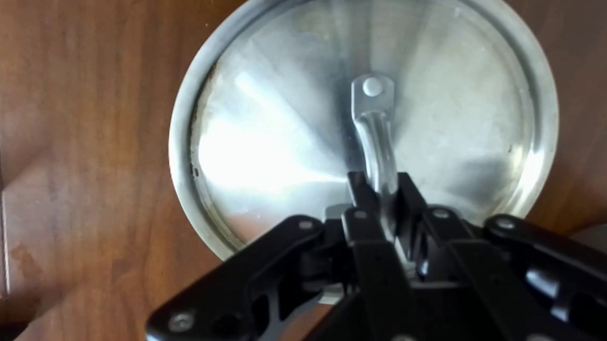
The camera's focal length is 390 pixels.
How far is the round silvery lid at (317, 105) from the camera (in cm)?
17.7
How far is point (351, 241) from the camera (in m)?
0.107
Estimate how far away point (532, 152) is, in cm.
18.5
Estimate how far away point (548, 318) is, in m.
0.074
